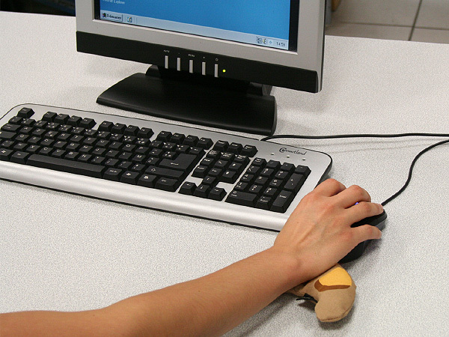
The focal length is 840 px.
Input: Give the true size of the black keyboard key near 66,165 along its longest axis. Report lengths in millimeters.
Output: 94
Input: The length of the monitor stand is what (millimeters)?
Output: 258
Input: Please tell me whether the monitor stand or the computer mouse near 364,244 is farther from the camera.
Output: monitor stand
